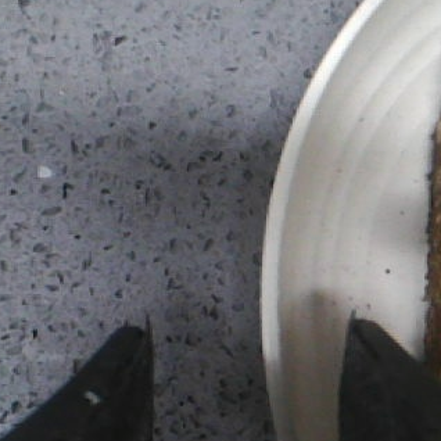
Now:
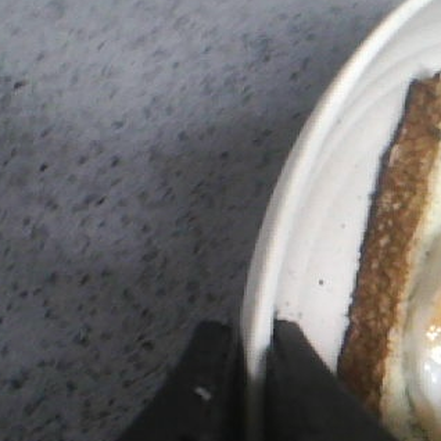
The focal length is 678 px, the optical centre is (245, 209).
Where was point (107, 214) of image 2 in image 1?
[226, 169]
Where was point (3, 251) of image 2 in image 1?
[116, 218]
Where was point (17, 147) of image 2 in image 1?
[122, 106]
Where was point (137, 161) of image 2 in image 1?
[256, 107]
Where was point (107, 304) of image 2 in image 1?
[234, 270]
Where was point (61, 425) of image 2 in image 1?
[194, 408]
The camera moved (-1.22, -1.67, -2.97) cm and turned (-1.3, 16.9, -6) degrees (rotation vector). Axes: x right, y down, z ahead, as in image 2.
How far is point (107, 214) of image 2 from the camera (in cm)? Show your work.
Same point in image 1: (226, 169)
Lens distortion: small
Corrected for the turn = (226, 169) rotated by (1.3, -16.9, 6) degrees = (24, 138)
Parallax in x = 24 - 107 = -83 px
Pixels from centre = 24 - 245 = -221 px
Depth = (focal length * move right - pixels from centre * move ahead) / parallax = (678 * (-1.22) - (-221) * (-2.97)) / (-83) = (-827.16 - 656.37) / (-83) = -1483.53 / (-83) = 17.9 cm
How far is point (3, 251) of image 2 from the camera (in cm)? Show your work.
Same point in image 1: (116, 218)
Lens distortion: small
Corrected for the turn = (116, 218) rotated by (1.3, -16.9, 6) degrees = (-110, 176)
Parallax in x = -110 - 3 = -113 px
Pixels from centre = -110 - 245 = -355 px
Depth = (focal length * move right - pixels from centre * move ahead) / parallax = (678 * (-1.22) - (-355) * (-2.97)) / (-113) = (-827.16 - 1054.35) / (-113) = -1881.51 / (-113) = 16.7 cm
